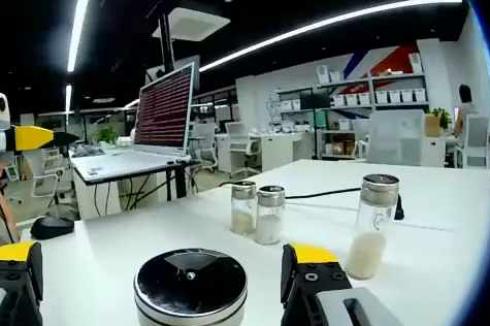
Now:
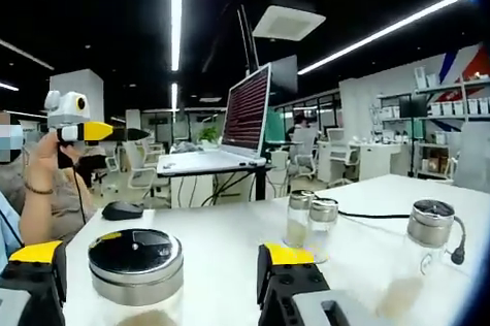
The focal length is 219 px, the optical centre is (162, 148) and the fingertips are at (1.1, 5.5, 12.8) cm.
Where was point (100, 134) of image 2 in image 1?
[37, 142]
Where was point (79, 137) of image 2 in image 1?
[9, 147]
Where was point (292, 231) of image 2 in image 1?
[238, 219]
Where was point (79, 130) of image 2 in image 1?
[8, 138]
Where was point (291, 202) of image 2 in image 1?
[234, 193]
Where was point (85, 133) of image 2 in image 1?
[17, 141]
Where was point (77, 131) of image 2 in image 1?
[6, 139]
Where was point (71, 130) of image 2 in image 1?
out of view
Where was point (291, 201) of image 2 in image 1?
[234, 193]
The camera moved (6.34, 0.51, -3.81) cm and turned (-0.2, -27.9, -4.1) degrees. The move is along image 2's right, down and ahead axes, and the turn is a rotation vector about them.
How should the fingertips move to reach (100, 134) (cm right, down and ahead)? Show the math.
Match in image 1: (37, 142)
Lens distortion: too large to triangulate
Estimated depth ≈ 30.3 cm
Right of the camera ≈ -8.9 cm
Down from the camera ≈ -1.9 cm
Offset = (right, down, depth) - fingertips = (-8.9, -1.9, 30.3) - (1.1, 5.5, 12.8) = (-10.0, -7.4, 17.5) cm
Is that point where the fingertips would close? no
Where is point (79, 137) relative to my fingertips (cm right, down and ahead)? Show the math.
Match in image 1: (9, 147)
Lens distortion: too large to triangulate
Estimated depth ≈ 31.1 cm
Right of the camera ≈ -12.4 cm
Down from the camera ≈ -1.6 cm
Offset = (right, down, depth) - fingertips = (-12.4, -1.6, 31.1) - (1.1, 5.5, 12.8) = (-13.5, -7.1, 18.3) cm
Is that point where the fingertips would close? no
